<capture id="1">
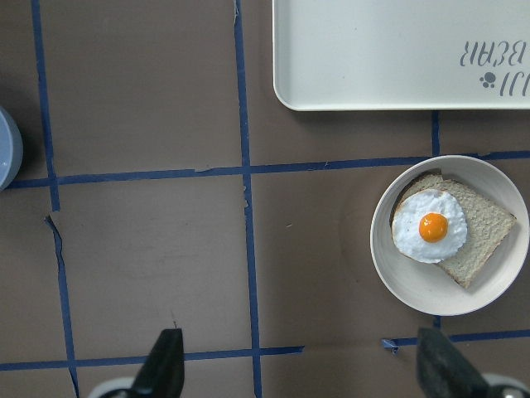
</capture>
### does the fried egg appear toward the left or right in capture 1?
right

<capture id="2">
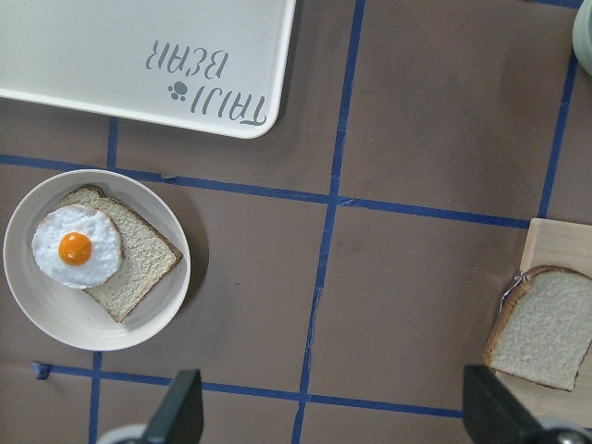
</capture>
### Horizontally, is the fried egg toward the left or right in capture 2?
left

